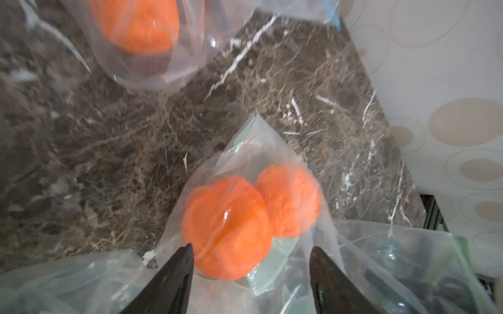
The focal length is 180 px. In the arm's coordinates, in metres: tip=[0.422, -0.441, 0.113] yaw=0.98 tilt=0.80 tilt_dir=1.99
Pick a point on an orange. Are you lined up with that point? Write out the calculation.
Orange: pixel (226, 227)
Where the gripper would land if lowered vertically: (227, 241)
Gap right in the picture: about -0.001 m
Gap up in the picture: about 0.008 m
Picture right, in the arm's axes = (cos(yaw), sin(yaw)) = (cos(0.98), sin(0.98)) = (0.557, 0.830)
Picture up, in the arm's axes = (-sin(yaw), cos(yaw)) = (-0.830, 0.557)
Move = gap right * picture right + gap up * picture up = -0.001 * (0.557, 0.830) + 0.008 * (-0.830, 0.557) = (-0.007, 0.004) m
New position = tip + move = (0.422, -0.441) + (-0.007, 0.004) = (0.415, -0.437) m
Distance to move = sqrt((-0.007)^2 + 0.004^2) = 0.008 m
Lined up (within 0.02 m)? 0.008 < 0.02, so yes
